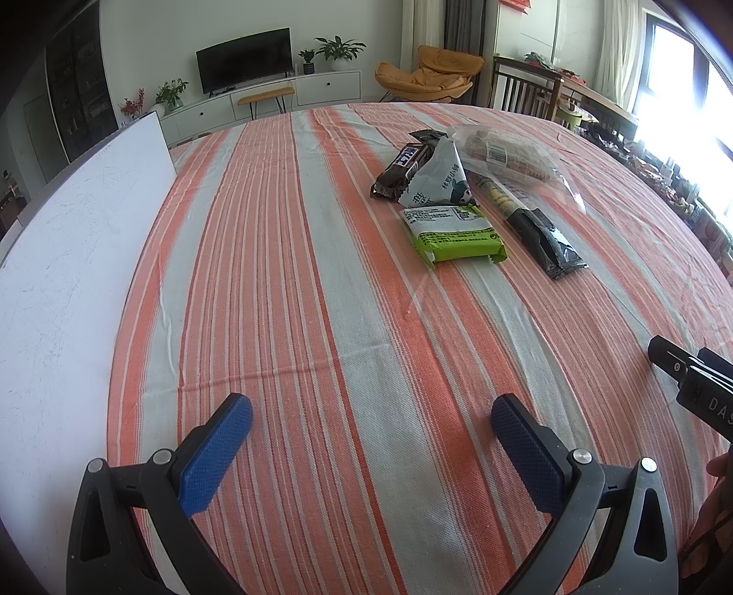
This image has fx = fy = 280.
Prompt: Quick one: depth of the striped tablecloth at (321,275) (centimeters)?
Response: About 15.7 cm.

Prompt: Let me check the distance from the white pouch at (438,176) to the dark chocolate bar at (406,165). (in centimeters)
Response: About 4.3 cm.

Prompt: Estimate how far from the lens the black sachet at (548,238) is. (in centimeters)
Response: About 16.3 cm.

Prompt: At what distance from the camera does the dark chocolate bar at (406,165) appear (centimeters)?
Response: About 20.5 cm.

